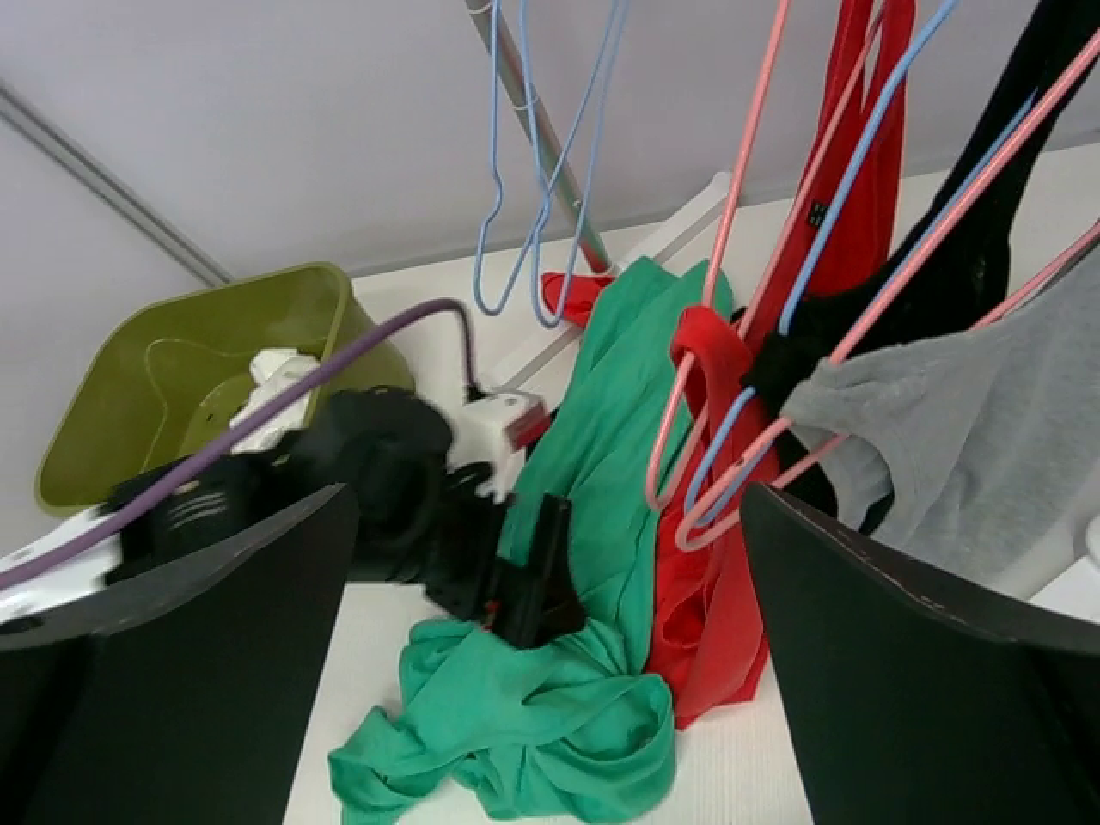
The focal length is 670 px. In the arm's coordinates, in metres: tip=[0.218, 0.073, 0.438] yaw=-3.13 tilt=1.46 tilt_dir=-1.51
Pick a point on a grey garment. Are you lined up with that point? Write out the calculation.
Grey garment: at (994, 468)
Where the gripper would land, going straight down: (771, 738)
Offset right in the image: about 0.165 m
Offset up in the image: about 0.124 m
Image right, in the arm's axes = (cos(yaw), sin(yaw)) = (cos(-3.13), sin(-3.13)) = (-1.000, -0.012)
Image up, in the arm's axes = (-sin(yaw), cos(yaw)) = (0.012, -1.000)
Move = offset right * image right + offset up * image up = 0.165 * (-1.000, -0.012) + 0.124 * (0.012, -1.000) = (-0.164, -0.126) m
Target = tip + move = (0.218, 0.073) + (-0.164, -0.126) = (0.054, -0.053) m
Distance to move = sqrt((-0.164)^2 + (-0.126)^2) = 0.207 m
Lined up (within 0.02 m)? 0.207 >= 0.02, so no
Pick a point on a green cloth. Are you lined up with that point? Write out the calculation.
Green cloth: at (556, 729)
Where the gripper would land, going straight down: (771, 738)
Offset right in the image: about -0.135 m
Offset up in the image: about 0.003 m
Image right, in the arm's axes = (cos(yaw), sin(yaw)) = (cos(-3.13), sin(-3.13)) = (-1.000, -0.012)
Image up, in the arm's axes = (-sin(yaw), cos(yaw)) = (0.012, -1.000)
Move = offset right * image right + offset up * image up = -0.135 * (-1.000, -0.012) + 0.003 * (0.012, -1.000) = (0.135, -0.001) m
Target = tip + move = (0.218, 0.073) + (0.135, -0.001) = (0.353, 0.072) m
Distance to move = sqrt(0.135^2 + (-0.001)^2) = 0.135 m
Lined up (within 0.02 m)? 0.135 >= 0.02, so no
